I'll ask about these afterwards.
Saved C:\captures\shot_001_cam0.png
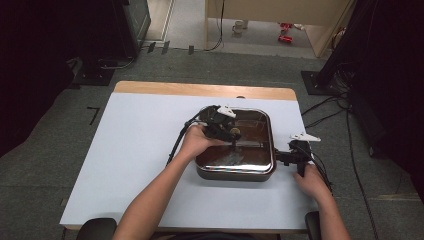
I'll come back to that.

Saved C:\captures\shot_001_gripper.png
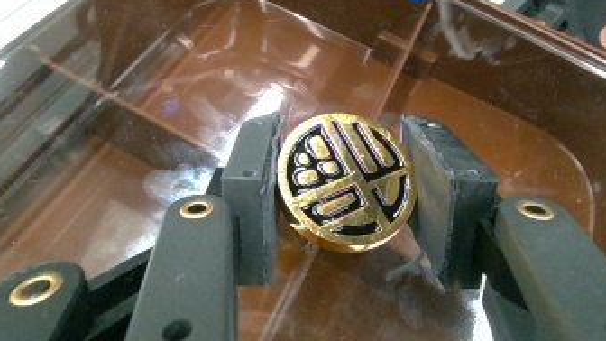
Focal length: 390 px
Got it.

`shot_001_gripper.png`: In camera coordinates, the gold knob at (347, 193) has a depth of 9 cm.
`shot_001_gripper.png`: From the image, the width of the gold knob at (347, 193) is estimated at 3 cm.
